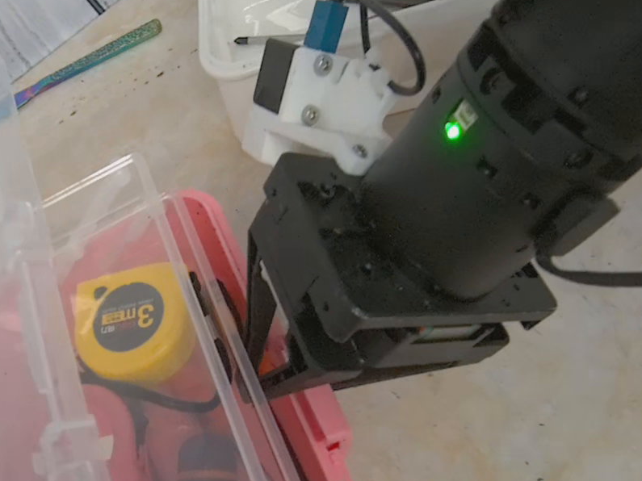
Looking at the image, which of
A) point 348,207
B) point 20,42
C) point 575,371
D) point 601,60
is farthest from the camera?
point 20,42

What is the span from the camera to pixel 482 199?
168 mm

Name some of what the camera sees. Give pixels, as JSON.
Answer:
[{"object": "yellow tape measure", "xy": [133, 335]}]

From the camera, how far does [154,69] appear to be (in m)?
0.44

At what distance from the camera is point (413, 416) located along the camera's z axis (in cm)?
28.8

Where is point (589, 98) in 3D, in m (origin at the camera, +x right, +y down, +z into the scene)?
(0.057, -0.027, 0.154)

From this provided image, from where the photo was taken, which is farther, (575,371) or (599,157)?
(575,371)

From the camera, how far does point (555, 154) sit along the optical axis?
15.9 centimetres

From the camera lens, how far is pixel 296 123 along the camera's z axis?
8.96 inches

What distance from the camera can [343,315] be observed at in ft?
0.54

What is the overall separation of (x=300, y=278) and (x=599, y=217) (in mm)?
77

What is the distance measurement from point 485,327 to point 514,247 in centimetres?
3.6

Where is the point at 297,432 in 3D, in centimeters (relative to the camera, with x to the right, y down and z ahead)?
(-0.9, 7.4, 22.0)

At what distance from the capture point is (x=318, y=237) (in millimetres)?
173

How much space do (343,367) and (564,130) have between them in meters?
0.08

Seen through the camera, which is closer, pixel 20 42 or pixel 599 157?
pixel 599 157

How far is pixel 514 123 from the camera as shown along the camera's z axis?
0.521ft
